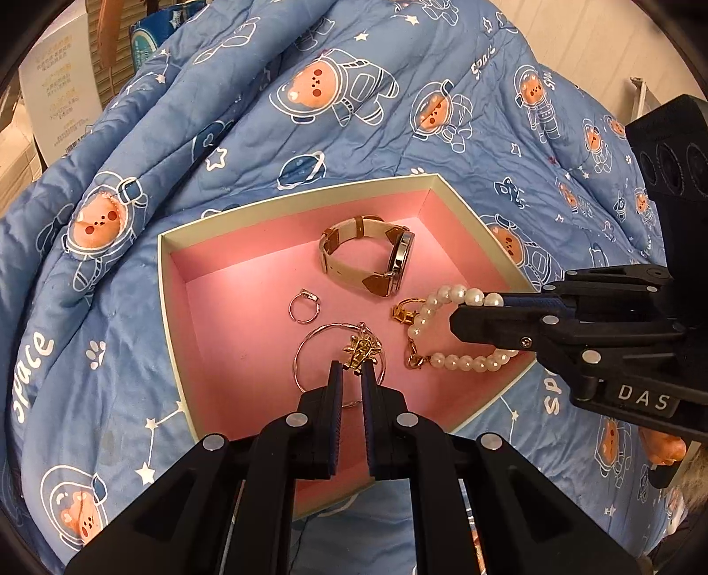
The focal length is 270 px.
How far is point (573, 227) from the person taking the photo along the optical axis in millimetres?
287

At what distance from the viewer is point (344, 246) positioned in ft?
0.636

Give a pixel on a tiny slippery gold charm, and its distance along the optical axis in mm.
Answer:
[361,350], 158 mm

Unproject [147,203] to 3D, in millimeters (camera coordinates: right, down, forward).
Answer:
(-147, -67, 144)

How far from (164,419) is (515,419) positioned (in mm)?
220

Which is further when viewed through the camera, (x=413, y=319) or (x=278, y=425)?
(x=413, y=319)

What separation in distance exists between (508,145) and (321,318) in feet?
1.179

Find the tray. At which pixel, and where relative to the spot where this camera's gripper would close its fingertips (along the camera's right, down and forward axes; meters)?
[171, 310], offset (-0.085, -0.029, -0.024)

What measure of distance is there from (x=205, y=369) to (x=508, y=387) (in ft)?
0.524

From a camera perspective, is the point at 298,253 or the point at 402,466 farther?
the point at 298,253

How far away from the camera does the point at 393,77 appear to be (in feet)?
0.614

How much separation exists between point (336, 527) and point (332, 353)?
0.335 ft

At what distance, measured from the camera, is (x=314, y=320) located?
0.163m

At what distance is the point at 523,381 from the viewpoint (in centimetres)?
16.5

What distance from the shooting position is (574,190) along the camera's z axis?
34.5 centimetres

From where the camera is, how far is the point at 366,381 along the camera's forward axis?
10.2 centimetres

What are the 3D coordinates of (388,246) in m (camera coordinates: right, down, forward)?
(0.026, -0.039, 0.201)

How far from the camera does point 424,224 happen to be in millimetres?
223

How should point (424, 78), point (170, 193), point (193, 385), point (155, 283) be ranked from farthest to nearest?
point (424, 78)
point (170, 193)
point (155, 283)
point (193, 385)
